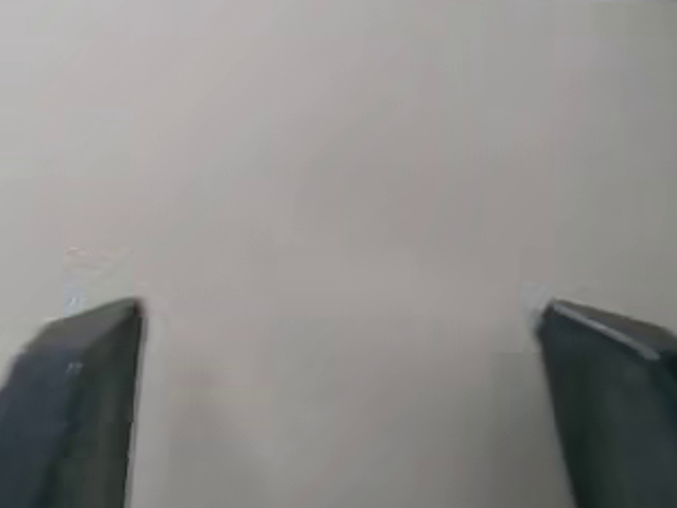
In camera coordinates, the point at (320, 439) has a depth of 99 millimeters.
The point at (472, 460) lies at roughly 94 millimeters from the camera.
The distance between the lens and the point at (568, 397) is 95 millimeters.
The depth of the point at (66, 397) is 70 millimeters.
